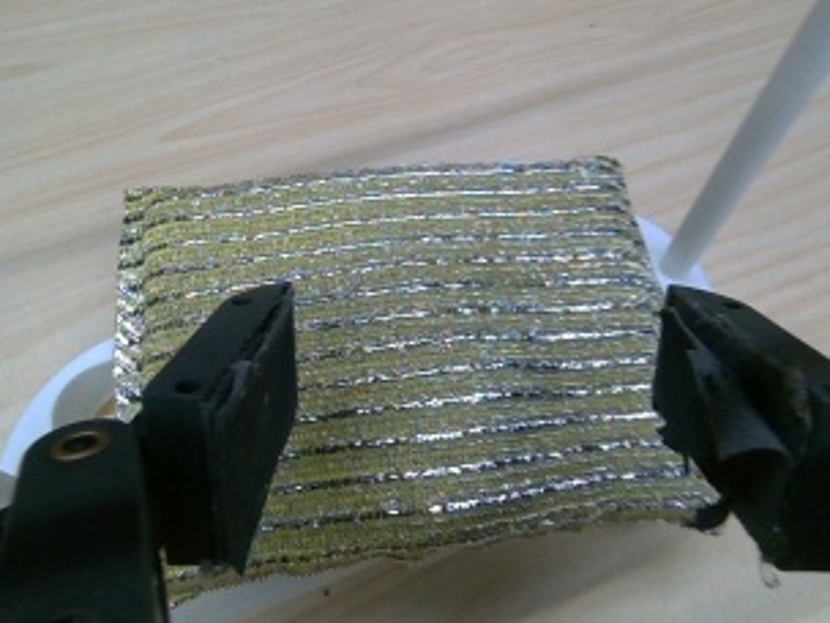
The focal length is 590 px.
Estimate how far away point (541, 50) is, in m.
0.229
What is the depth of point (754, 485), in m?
0.073
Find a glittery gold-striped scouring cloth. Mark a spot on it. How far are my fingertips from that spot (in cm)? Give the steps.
Where the fingertips would meet: pixel (476, 334), depth ≈ 11.4 cm
Glittery gold-striped scouring cloth: pixel (468, 271), depth ≈ 13.1 cm
Forward = object depth − fingertip depth = 13.1 − 11.4 = 1.7 cm
Right of the fingertips ≈ 0.0 cm
Down from the fingertips ≈ -1.3 cm
Total distance = √(forward² + right² + down²) = √(1.7² + 0.0² + (-1.3)²) = 2.1 cm
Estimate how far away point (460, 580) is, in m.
0.135
